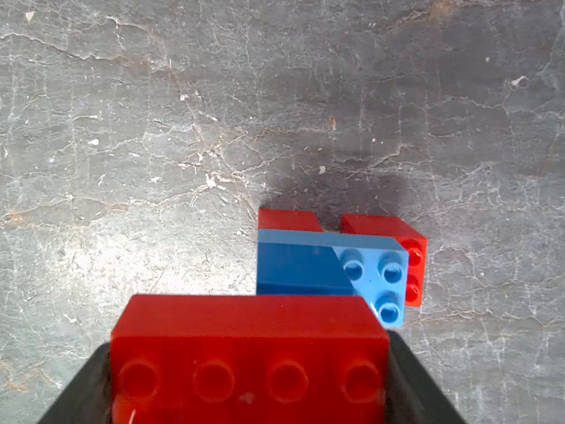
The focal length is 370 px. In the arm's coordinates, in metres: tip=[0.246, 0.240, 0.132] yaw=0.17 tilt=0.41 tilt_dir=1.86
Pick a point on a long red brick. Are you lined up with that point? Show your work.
Long red brick: at (248, 338)
Where the gripper would land: (244, 373)
Error right in the image ≈ 0.001 m
Error up in the image ≈ 0.012 m
Image right, in the arm's axes = (cos(yaw), sin(yaw)) = (cos(0.17), sin(0.17)) = (0.986, 0.169)
Image up, in the arm's axes = (-sin(yaw), cos(yaw)) = (-0.169, 0.986)
Move = error right × image right + error up × image up = 0.001 × (0.986, 0.169) + 0.012 × (-0.169, 0.986) = (-0.001, 0.012) m
Goal = tip + move = (0.246, 0.240) + (-0.001, 0.012) = (0.245, 0.252) m
Distance to move = √((-0.001)² + 0.012²) = 0.012 m
Lined up (within 0.02 m)? 0.012 < 0.02, so yes
